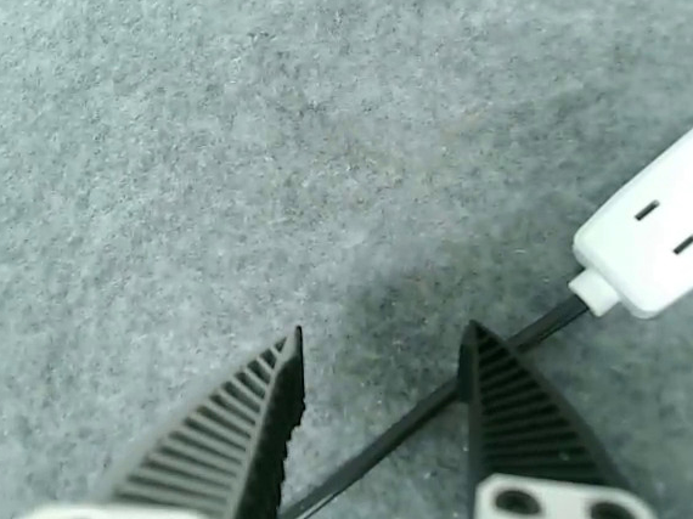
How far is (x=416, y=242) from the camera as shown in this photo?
0.572ft

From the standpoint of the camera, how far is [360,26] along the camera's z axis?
0.692 feet

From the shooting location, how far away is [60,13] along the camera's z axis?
27.6 cm

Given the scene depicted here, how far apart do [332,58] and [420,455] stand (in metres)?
0.146

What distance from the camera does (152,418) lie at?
0.611 feet

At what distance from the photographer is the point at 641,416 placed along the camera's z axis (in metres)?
0.140

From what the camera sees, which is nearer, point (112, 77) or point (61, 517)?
point (61, 517)

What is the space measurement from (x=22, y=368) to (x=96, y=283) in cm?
4.1

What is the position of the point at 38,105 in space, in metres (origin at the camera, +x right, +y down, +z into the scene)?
(-0.144, -0.072, 0.258)

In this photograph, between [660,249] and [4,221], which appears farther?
[4,221]

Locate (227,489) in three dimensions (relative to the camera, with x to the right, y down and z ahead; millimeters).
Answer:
(-17, 33, 80)

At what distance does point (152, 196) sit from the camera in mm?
217

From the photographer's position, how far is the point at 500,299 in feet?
0.527

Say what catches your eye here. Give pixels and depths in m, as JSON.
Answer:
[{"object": "outlet block", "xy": [671, 216], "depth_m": 0.133}]

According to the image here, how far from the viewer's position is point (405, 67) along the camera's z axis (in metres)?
0.198

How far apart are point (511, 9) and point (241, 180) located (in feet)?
0.376

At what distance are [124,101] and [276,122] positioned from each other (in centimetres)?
7.8

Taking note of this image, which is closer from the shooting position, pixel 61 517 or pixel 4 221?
pixel 61 517
